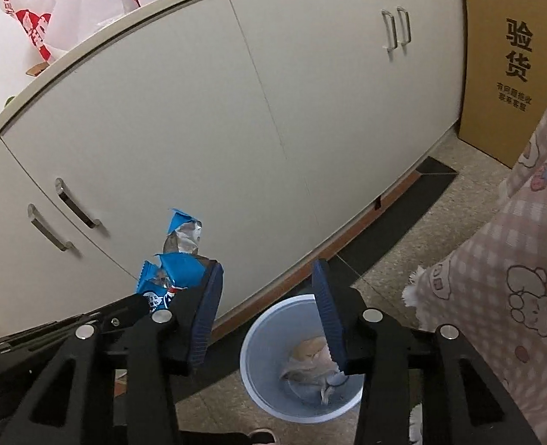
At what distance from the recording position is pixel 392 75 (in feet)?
1.77

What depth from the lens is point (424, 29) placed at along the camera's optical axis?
49.8 cm

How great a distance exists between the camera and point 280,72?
0.39m

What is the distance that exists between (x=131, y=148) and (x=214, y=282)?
318 millimetres

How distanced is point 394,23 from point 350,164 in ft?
1.23

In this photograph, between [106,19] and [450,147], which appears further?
[450,147]

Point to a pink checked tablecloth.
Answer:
(546, 256)

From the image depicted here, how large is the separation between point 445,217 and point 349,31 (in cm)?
68.2

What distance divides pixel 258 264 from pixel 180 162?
0.36 metres

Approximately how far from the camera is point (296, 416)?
1.199ft

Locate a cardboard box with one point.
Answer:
(516, 63)

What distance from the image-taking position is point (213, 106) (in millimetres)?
368

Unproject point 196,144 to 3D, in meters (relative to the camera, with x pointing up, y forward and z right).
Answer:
(0.120, 0.391, -0.121)

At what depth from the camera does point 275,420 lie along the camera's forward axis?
569mm

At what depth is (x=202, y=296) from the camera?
94mm

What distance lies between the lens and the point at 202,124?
1.235ft

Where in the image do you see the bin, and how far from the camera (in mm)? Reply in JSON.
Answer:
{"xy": [258, 347], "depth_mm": 504}

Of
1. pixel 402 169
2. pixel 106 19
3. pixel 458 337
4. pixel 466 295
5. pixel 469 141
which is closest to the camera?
pixel 458 337

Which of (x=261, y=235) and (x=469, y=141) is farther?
(x=469, y=141)

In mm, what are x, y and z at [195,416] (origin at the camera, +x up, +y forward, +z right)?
(-588, 614, -225)
